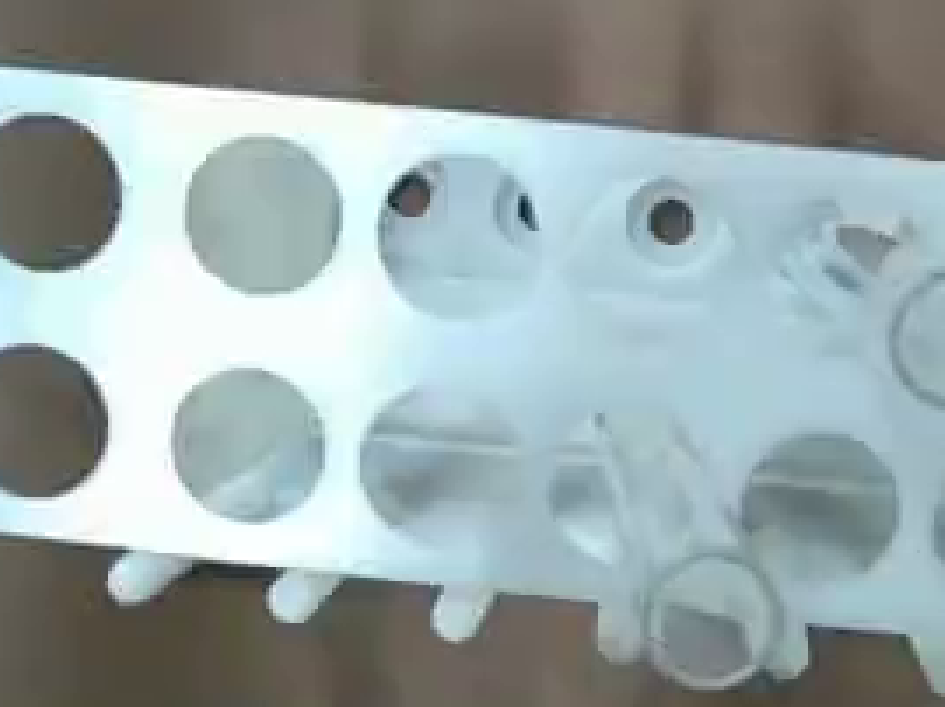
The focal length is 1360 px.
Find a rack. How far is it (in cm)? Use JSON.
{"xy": [75, 320], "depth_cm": 19.6}
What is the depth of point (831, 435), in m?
0.20
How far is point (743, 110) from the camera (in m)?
0.29
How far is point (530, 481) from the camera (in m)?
0.20
